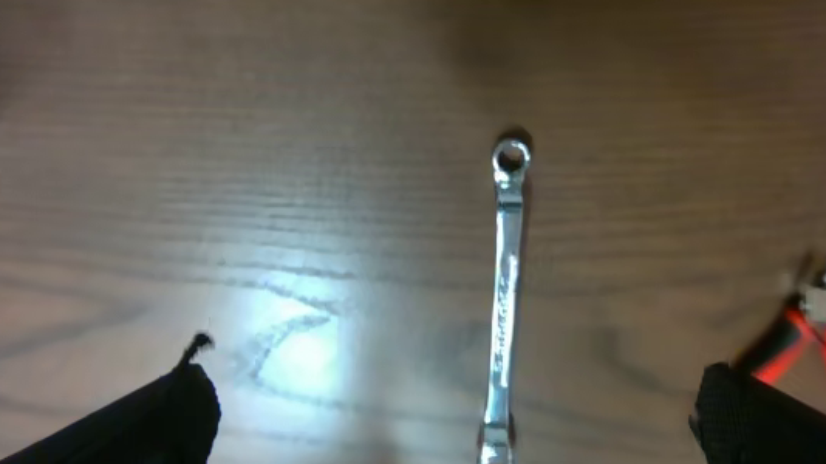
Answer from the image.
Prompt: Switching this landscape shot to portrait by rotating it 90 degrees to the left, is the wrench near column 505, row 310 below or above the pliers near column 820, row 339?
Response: below

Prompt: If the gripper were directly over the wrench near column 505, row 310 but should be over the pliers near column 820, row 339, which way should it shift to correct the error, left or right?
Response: right

